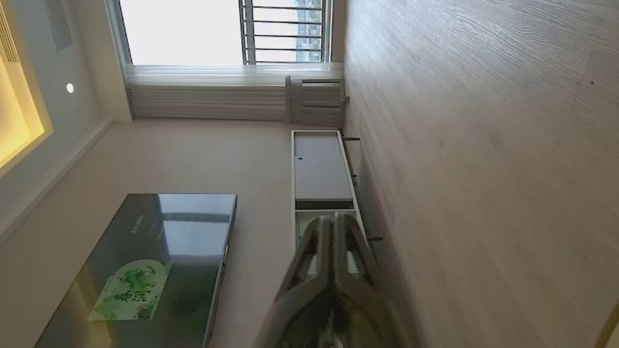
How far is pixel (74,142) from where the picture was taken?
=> Around 3.68 m
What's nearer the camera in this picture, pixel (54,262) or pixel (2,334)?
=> Pixel (2,334)
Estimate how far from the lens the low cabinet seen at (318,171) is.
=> Around 2.35 m
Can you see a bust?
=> No
